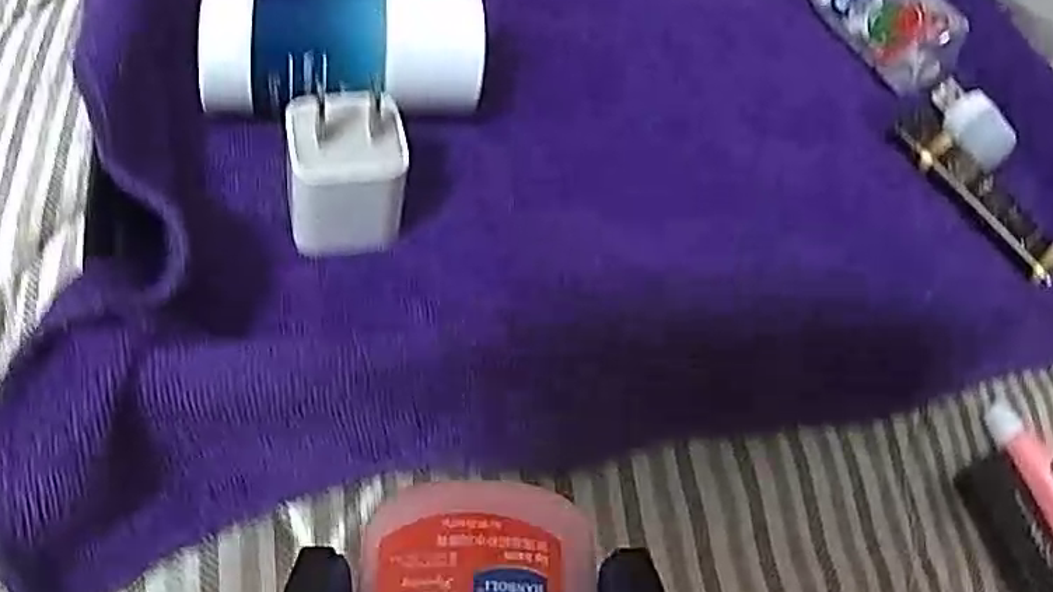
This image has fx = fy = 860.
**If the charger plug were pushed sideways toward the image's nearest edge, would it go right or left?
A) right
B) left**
B

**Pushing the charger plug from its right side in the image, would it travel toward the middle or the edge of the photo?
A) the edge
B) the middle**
A

